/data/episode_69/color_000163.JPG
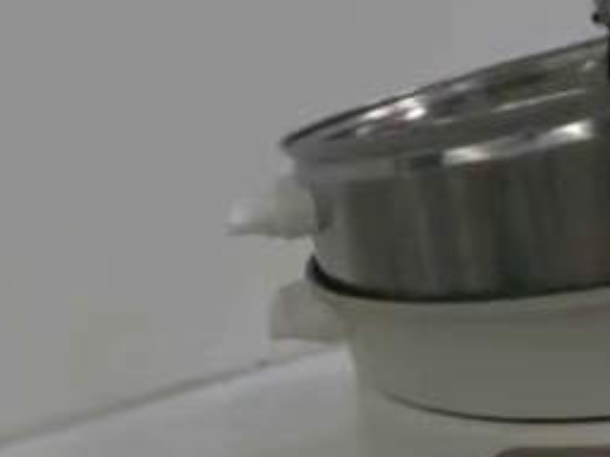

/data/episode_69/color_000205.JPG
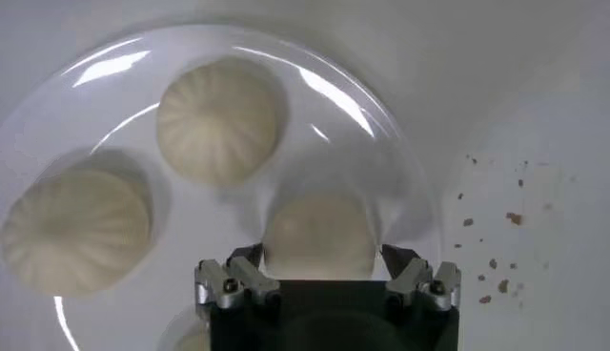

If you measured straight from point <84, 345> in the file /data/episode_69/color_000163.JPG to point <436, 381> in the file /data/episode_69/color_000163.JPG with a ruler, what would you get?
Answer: approx. 46 centimeters
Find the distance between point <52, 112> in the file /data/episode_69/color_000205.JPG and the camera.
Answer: approx. 21 centimeters
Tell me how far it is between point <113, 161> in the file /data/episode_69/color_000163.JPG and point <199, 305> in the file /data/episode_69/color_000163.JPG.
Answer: approx. 15 centimeters
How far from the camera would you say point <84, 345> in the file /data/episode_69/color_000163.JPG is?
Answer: approx. 72 centimeters
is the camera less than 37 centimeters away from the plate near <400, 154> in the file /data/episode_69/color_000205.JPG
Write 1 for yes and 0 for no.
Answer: 1
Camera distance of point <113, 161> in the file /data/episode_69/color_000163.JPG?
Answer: approx. 70 centimeters
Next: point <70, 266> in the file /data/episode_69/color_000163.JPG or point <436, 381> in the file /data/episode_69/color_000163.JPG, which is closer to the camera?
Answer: point <436, 381> in the file /data/episode_69/color_000163.JPG
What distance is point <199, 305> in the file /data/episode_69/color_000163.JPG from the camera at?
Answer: approx. 73 centimeters
